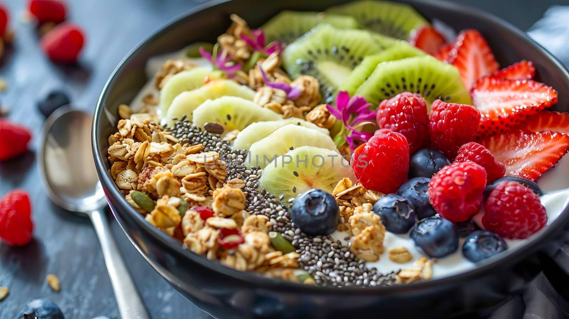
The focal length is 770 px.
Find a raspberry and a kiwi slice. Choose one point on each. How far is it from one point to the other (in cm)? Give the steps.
Raspberry: at (514, 211), depth: about 24.9 cm
Kiwi slice: at (415, 81), depth: about 31.2 cm
Gap in the image plane: about 5.3 cm
Depth gap = 31.2 - 24.9 = 6.3 cm
Distance = sqrt(gap in the image plane^2 + depth gap^2) = sqrt(5.3^2 + 6.3^2) = 8.2 cm
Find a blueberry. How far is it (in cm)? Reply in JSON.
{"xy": [516, 180], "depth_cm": 26.7}
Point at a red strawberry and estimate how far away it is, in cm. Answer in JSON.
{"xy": [509, 102], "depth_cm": 30.1}
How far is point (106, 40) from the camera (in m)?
0.418
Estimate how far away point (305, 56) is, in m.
0.335
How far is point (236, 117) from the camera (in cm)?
29.9
